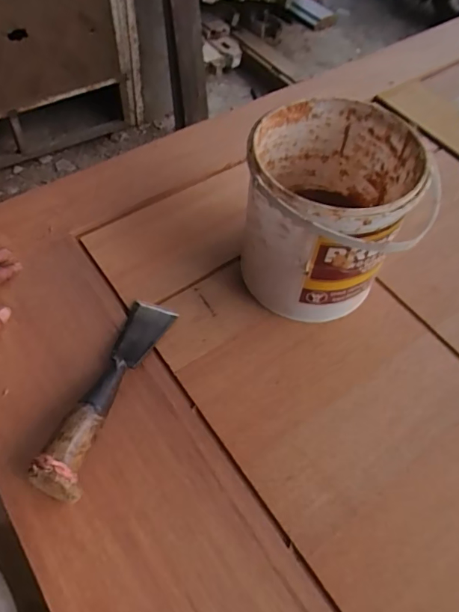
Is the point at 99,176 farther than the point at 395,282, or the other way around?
the point at 99,176

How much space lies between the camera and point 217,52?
6.959 feet

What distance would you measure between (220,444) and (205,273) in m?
0.227

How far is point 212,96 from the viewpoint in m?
2.155

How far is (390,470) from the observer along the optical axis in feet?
1.581

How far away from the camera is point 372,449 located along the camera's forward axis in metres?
0.493

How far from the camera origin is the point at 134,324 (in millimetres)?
554

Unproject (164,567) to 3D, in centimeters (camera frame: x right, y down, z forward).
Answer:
(-6.0, 24.0, 42.4)

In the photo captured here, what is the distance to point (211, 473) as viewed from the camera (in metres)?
0.469

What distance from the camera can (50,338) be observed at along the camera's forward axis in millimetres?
543

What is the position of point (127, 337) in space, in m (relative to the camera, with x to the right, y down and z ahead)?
(-0.119, 0.036, 0.537)

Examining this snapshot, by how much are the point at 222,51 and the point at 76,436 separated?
2157mm

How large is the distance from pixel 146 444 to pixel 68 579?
0.134 m

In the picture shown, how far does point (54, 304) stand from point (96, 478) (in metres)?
0.223

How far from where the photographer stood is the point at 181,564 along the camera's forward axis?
42.5cm

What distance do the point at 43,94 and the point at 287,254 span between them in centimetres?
146.2

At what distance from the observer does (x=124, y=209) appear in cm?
66.1

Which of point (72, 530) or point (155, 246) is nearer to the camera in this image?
point (72, 530)

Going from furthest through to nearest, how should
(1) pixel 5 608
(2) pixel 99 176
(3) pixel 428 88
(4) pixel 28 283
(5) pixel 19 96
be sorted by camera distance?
(5) pixel 19 96, (3) pixel 428 88, (2) pixel 99 176, (4) pixel 28 283, (1) pixel 5 608

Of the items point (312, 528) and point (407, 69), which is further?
point (407, 69)

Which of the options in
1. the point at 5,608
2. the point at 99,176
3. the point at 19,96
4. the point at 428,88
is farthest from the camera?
the point at 19,96

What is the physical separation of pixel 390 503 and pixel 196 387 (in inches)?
9.24

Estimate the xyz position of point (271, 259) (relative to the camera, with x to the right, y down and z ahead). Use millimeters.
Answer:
(47, -51, 514)
